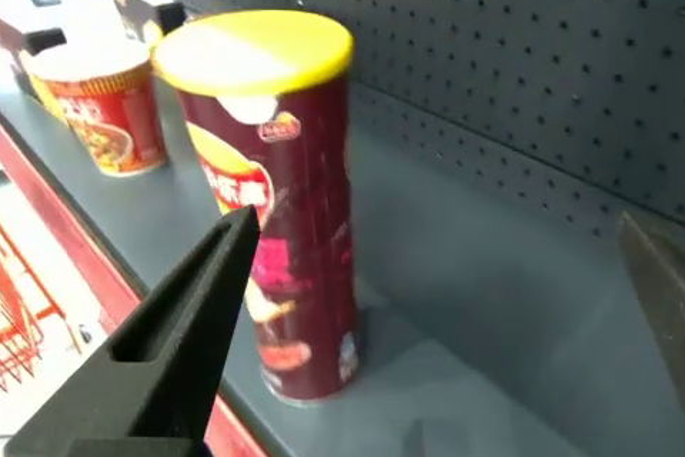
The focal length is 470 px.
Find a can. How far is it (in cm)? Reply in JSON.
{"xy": [97, 77], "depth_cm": 39.7}
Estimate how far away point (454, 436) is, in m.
0.281
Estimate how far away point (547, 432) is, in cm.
28.6
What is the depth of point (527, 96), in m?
0.395
